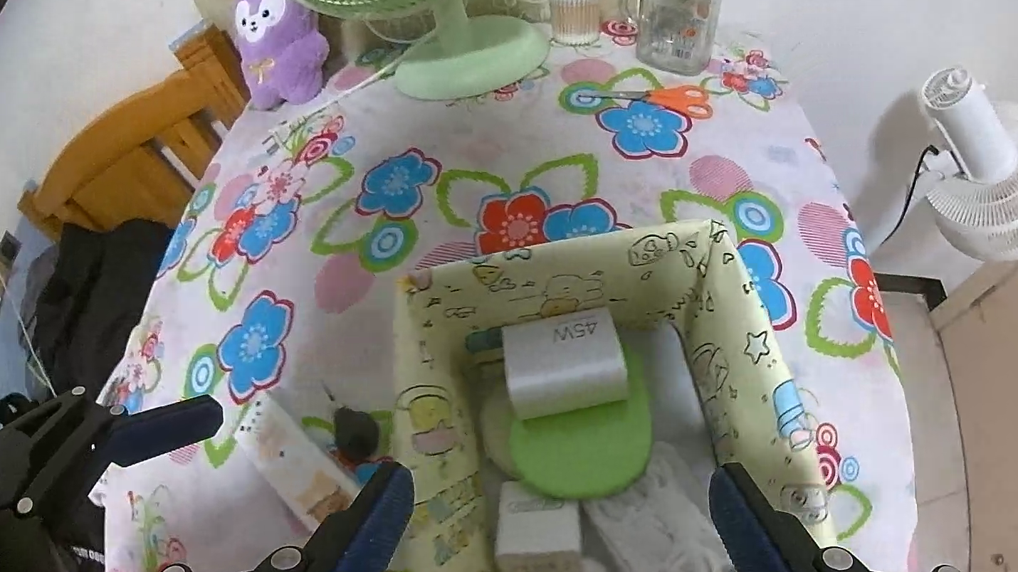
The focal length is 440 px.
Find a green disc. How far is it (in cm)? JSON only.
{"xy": [586, 456], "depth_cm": 20.8}
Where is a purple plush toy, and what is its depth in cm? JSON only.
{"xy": [276, 43], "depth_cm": 33.6}
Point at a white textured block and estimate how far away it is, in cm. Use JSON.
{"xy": [657, 548], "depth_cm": 20.0}
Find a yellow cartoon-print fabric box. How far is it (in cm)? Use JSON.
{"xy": [436, 363], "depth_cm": 20.0}
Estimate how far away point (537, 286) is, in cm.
20.2
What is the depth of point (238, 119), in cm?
43.2
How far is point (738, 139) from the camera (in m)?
0.339
